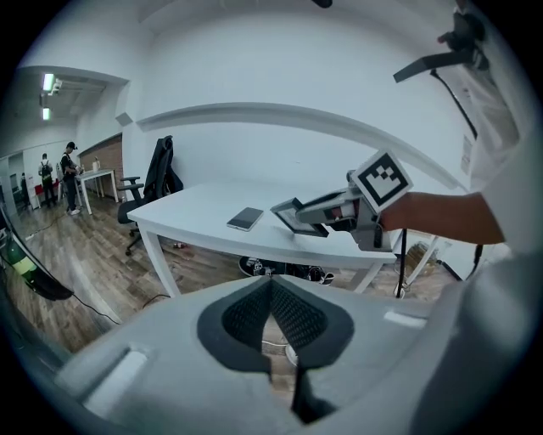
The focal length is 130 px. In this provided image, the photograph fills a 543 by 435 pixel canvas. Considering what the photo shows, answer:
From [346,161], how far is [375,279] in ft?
4.567

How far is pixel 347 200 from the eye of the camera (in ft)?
0.567

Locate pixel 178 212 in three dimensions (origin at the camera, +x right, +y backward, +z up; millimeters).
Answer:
(-349, -420, 13)

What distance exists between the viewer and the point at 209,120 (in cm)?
115.6

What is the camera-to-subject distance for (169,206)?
1.504 feet

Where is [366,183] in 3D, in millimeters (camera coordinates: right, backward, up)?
(123, -141, 43)

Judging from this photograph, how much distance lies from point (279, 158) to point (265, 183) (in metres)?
0.302

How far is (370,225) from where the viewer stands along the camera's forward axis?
0.162 metres

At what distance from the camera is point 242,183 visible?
1045mm

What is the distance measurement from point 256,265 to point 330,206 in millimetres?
999

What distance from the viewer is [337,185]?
126.6cm

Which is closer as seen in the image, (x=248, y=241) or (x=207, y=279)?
(x=248, y=241)

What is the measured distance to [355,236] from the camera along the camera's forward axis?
19.7 cm

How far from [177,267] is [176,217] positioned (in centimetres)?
97.7

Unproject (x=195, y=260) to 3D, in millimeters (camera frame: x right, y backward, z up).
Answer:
(-780, -1164, -453)

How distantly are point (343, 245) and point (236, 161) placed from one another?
1.312 meters

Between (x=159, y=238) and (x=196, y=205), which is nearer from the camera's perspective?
(x=196, y=205)

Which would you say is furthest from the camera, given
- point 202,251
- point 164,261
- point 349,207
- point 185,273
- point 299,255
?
point 202,251

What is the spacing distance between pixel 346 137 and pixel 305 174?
58.1 cm

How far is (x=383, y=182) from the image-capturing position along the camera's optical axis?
129 mm

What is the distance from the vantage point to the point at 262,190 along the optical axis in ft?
2.950

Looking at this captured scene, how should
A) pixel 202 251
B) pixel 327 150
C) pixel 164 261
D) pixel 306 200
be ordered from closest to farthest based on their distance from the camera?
pixel 164 261, pixel 306 200, pixel 327 150, pixel 202 251

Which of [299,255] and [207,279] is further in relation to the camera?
[207,279]
